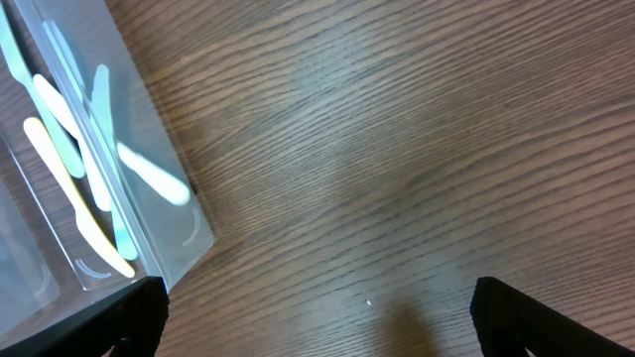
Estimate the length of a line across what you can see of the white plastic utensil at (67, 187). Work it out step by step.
Actual size ≈ 16.8 cm
Edges: (25, 120), (120, 272)
Size in pixels = √((120 − 25)² + (272 − 120)²) = 179 px
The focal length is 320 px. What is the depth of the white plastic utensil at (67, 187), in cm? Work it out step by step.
Distance = focal length × actual size ÷ size in pixels = 320 × 16.8 ÷ 179 = 30.0 cm
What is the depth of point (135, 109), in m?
0.289
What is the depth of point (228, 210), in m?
0.290
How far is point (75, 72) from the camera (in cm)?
28.9
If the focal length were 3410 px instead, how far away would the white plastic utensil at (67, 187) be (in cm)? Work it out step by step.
Distance = focal length × actual size ÷ size in pixels = 3410 × 16.8 ÷ 179 = 320.0 cm
